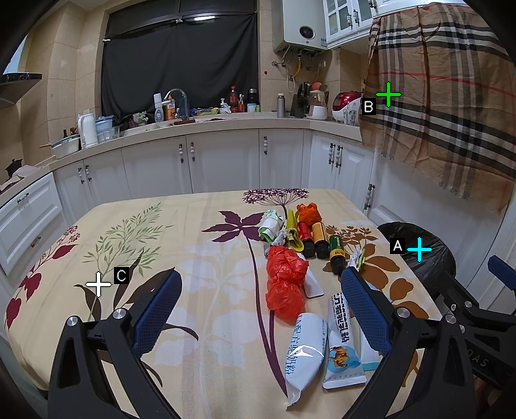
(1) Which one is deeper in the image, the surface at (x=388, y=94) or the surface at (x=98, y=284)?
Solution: The surface at (x=388, y=94).
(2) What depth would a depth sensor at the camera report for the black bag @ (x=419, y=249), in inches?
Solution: 17.5 inches.
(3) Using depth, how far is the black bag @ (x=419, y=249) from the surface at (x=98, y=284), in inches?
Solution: 30.1 inches.
